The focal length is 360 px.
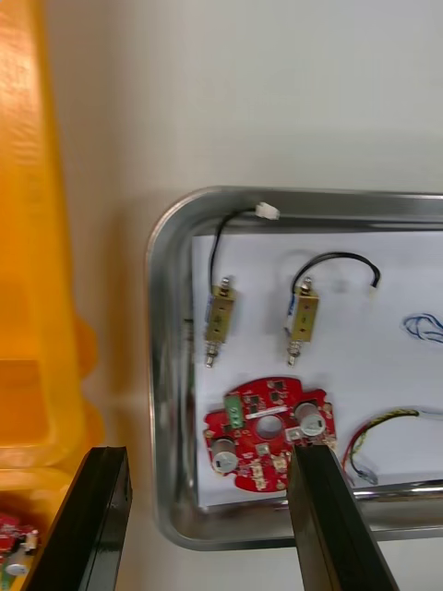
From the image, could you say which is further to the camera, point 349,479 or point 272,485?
point 349,479

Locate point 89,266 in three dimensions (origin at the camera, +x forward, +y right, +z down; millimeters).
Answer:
(209, -71, -12)

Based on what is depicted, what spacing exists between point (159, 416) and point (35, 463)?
0.226 ft

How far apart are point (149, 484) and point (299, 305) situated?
17.7cm

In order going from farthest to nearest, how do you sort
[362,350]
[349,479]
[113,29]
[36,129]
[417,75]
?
1. [349,479]
2. [362,350]
3. [417,75]
4. [113,29]
5. [36,129]

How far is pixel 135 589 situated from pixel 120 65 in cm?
39.6

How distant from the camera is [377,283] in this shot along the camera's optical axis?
22.8 cm

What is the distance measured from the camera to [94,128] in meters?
0.18

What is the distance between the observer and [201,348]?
0.757ft

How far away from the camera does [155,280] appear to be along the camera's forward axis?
18.4 centimetres

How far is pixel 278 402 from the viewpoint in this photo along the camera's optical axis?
247mm

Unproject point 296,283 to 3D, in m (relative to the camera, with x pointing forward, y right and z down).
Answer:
(0.222, 0.051, -0.002)

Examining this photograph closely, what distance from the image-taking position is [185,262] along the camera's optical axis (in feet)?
0.67

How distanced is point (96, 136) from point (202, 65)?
6.4cm

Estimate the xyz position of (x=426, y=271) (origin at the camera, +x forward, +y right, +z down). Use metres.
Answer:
(0.229, 0.136, -0.010)

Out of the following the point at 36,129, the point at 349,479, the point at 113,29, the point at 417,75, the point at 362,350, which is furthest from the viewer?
the point at 349,479

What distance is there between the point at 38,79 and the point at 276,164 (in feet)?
0.40

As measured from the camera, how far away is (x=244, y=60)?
17.9 cm

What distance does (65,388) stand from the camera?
160 mm

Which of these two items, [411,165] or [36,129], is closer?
[36,129]

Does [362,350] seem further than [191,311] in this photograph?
Yes

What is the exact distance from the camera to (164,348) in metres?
0.20
